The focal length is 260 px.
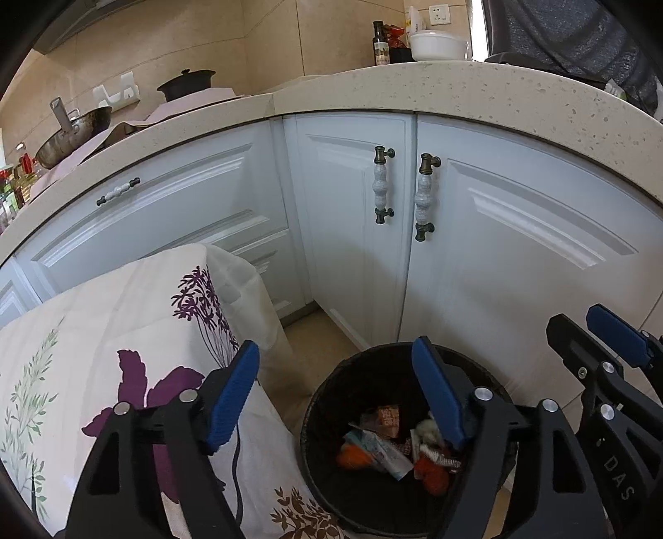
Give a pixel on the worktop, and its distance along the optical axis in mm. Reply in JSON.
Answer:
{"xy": [414, 87], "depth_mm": 208}

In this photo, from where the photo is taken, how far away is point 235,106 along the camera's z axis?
0.431 metres

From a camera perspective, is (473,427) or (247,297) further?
(247,297)

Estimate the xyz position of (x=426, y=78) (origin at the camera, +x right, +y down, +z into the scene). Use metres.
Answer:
(0.093, -0.205, 0.189)

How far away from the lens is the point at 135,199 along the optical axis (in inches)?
16.36

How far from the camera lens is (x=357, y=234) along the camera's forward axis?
48.5cm

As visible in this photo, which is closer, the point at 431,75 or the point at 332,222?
the point at 431,75

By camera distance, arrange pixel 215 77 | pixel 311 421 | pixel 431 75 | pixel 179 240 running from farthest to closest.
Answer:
pixel 215 77 → pixel 179 240 → pixel 311 421 → pixel 431 75

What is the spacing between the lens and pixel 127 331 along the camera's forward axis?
0.169 m

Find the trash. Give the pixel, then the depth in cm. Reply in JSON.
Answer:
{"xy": [389, 447], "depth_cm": 32.7}

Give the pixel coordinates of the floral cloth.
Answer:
(103, 332)

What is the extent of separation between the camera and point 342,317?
759 mm

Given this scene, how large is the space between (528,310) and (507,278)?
0.048m

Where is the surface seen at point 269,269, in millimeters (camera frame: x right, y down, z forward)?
(-195, -27, 743)

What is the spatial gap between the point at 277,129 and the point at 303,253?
1.260 ft

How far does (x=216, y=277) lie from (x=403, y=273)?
291 mm

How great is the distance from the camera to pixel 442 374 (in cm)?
8.3

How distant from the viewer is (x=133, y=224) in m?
0.437

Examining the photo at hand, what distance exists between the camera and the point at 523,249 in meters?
0.219

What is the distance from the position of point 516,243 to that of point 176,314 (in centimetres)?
34.1
